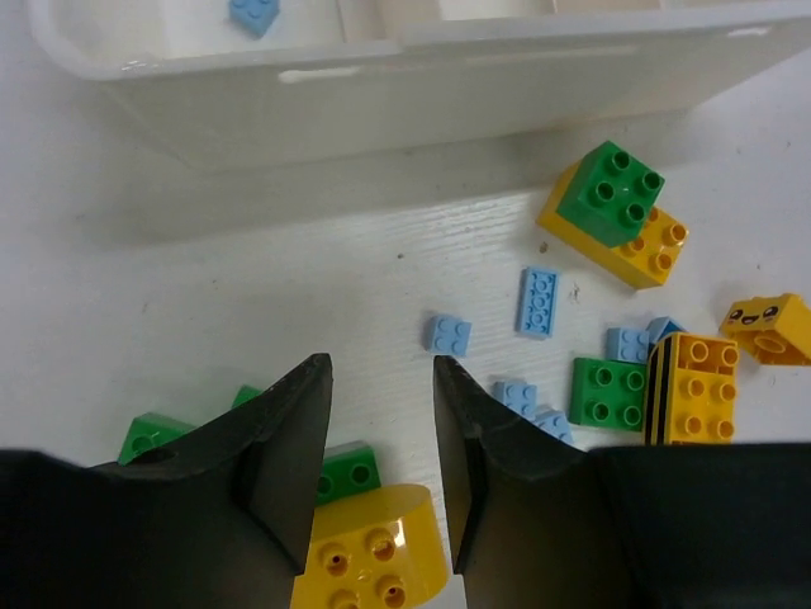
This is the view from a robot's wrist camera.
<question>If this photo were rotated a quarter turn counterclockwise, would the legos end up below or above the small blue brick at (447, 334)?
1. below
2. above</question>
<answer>2</answer>
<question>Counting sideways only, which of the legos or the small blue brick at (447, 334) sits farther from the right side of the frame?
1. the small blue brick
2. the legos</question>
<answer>1</answer>
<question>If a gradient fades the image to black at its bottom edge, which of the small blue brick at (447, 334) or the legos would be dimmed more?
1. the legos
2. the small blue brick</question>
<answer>2</answer>
